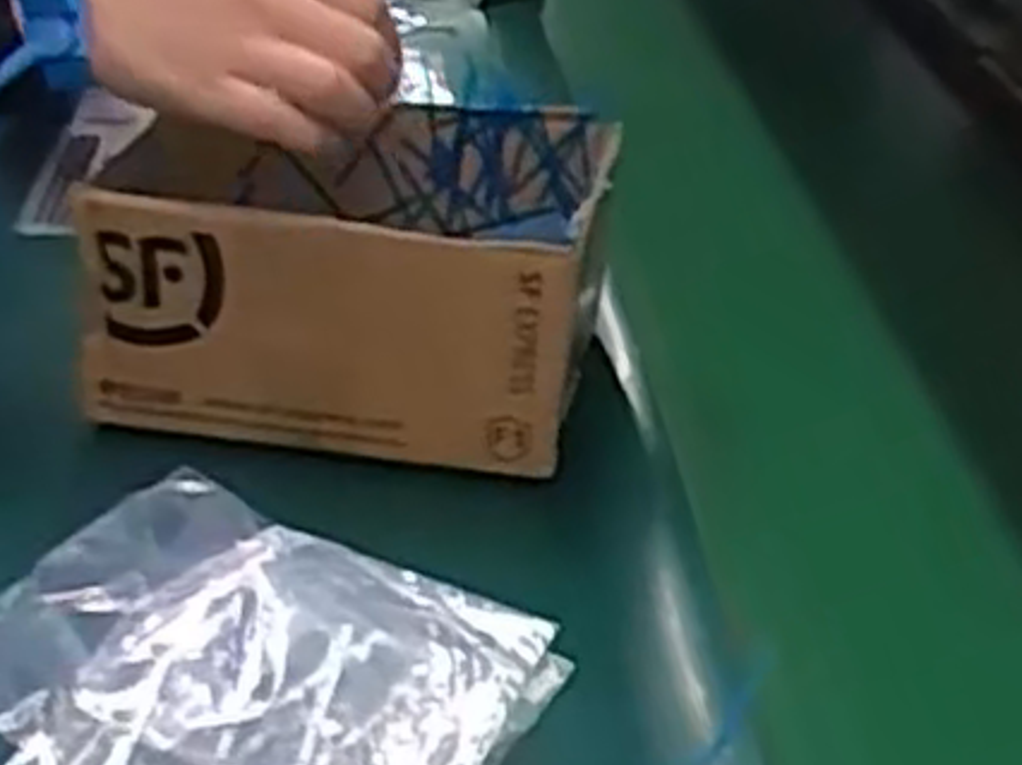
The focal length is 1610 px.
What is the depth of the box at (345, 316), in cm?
68.1
